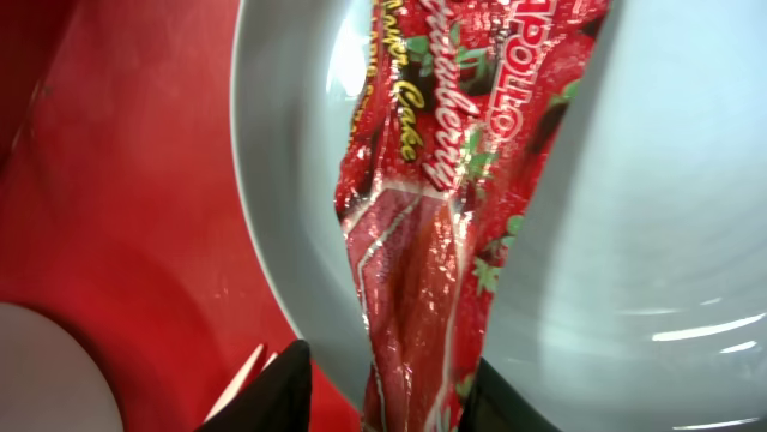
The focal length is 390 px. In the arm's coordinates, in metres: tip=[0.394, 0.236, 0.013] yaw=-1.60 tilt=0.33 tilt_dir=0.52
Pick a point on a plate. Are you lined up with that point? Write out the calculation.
Plate: at (624, 346)
Spot straight below the gripper: (378, 358)
Gap right in the image: about 0.060 m
Gap up in the image: about 0.003 m
Image right, in the arm's axes = (cos(yaw), sin(yaw)) = (cos(-1.60), sin(-1.60)) = (-0.029, -1.000)
Image up, in the arm's axes = (-sin(yaw), cos(yaw)) = (1.000, -0.029)
Move = gap right * image right + gap up * image up = 0.060 * (-0.029, -1.000) + 0.003 * (1.000, -0.029) = (0.001, -0.060) m
Goal = tip + move = (0.394, 0.236) + (0.001, -0.060) = (0.395, 0.176) m
Length of the move = sqrt(0.001^2 + (-0.060)^2) = 0.060 m
Lined up (within 0.02 m)? 0.060 >= 0.02, so no
